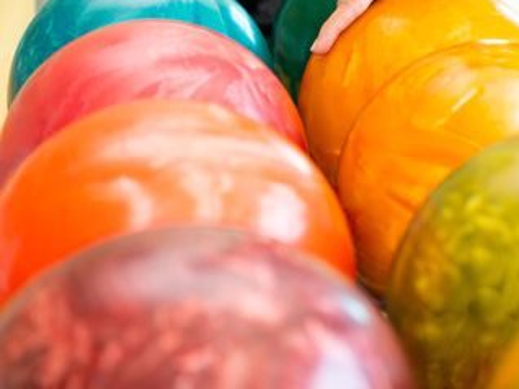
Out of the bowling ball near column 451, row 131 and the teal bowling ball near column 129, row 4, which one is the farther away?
the teal bowling ball

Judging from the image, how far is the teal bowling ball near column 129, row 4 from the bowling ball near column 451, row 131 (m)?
approximately 0.39 metres

